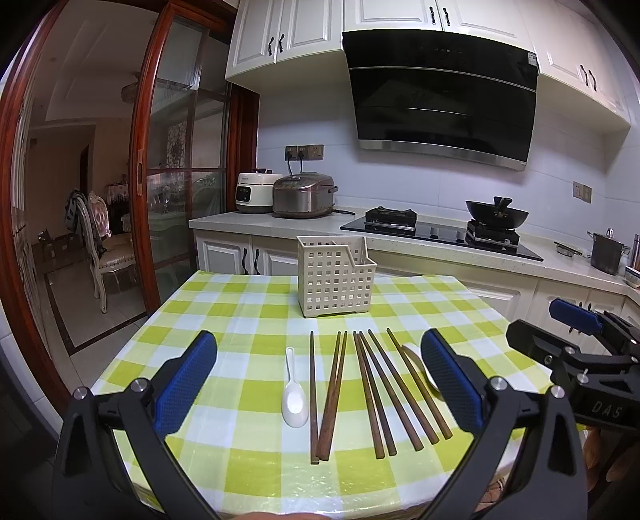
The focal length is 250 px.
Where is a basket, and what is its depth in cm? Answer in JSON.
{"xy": [336, 271], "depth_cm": 46.5}
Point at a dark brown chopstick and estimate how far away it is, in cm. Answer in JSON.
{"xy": [439, 417], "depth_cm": 23.9}
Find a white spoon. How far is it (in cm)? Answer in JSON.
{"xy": [294, 399], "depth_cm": 26.3}
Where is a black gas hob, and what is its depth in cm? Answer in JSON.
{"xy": [472, 237], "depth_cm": 86.1}
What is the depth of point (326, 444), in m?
0.22
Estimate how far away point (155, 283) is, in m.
1.08
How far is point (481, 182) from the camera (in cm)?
105.3
